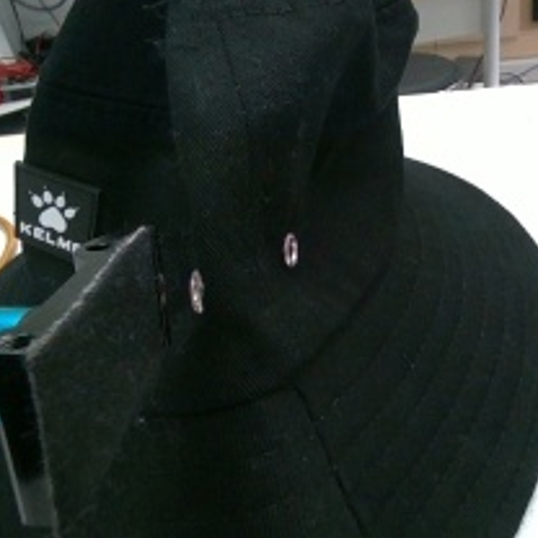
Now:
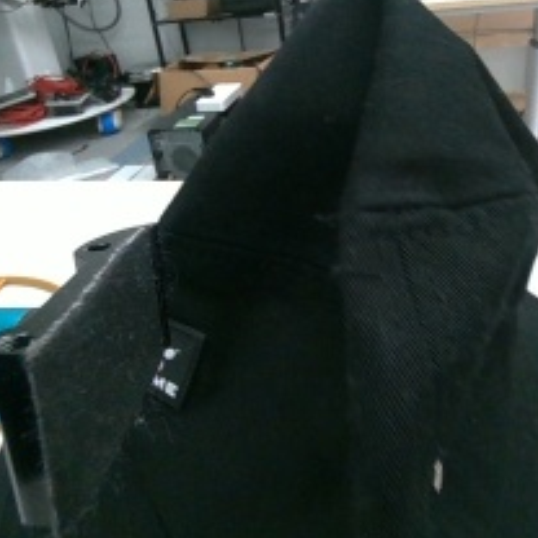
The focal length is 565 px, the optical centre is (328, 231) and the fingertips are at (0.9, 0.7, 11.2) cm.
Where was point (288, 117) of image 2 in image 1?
out of view
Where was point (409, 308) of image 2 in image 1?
[224, 70]
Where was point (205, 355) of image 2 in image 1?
[103, 211]
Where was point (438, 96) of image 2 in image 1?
out of view
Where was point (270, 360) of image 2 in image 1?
[159, 203]
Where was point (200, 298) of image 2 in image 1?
[92, 156]
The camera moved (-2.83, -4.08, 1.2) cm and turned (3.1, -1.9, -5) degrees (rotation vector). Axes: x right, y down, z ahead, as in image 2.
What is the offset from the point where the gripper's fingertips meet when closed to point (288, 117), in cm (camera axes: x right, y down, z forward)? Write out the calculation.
Match in image 1: out of view, so can't triangulate
Estimated depth ≈ 14.8 cm
Right of the camera = (x - centre x) * depth / focal length = (288 - 328) * 14.8 / 565 = -1.0 cm
Down from the camera = (y - centre y) * depth / focal length = (117 - 231) * 14.8 / 565 = -3.0 cm
From the fingertips = (right, down, depth) - fingertips = (-1.0, -3.0, 14.8) - (0.9, 0.7, 11.2) = (-1.9, -3.7, 3.6) cm
Between the fingers? no
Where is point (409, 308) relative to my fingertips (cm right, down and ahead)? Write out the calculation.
Match in image 1: (224, 70)
Lens distortion: small
With the camera's turn undone = (224, 70) rotated by (-3.1, 1.9, 5) degrees = (257, 96)
Parallax in y = 96 - 308 = -212 px
Pixels from centre = 96 - 231 = -135 px
Depth = (focal length * move down - pixels from centre * move ahead) / parallax = (565 * (-4.08) - (-135) * 1.2) / (-212) = (-2305.2 - (-162)) / (-212) = -2143.2 / (-212) = 10.1 cm
Right of the camera = (x - centre x) * depth / focal length = (409 - 328) * 10.1 / 565 = 1.4 cm
Down from the camera = (y - centre y) * depth / focal length = (308 - 231) * 10.1 / 565 = 1.4 cm
From the fingertips = (right, down, depth) - fingertips = (1.4, 1.4, 10.1) - (0.9, 0.7, 11.2) = (0.5, 0.7, -1.1) cm
Between the fingers? yes
